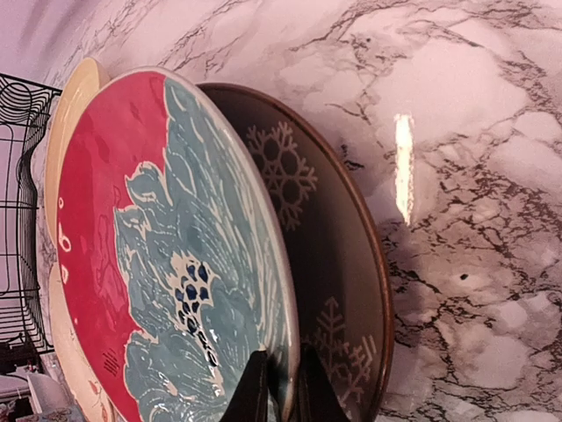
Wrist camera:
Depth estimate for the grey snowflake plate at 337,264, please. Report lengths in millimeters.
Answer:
It's 96 millimeters away.
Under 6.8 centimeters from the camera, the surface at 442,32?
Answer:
No
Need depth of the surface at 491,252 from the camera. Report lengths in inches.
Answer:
It's 3.2 inches away.
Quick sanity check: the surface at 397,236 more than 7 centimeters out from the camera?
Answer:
Yes
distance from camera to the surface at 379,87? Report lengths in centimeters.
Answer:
Roughly 10.6 centimeters from the viewpoint.
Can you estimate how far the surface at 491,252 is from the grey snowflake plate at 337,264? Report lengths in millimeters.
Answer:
It comes to 53 millimeters.
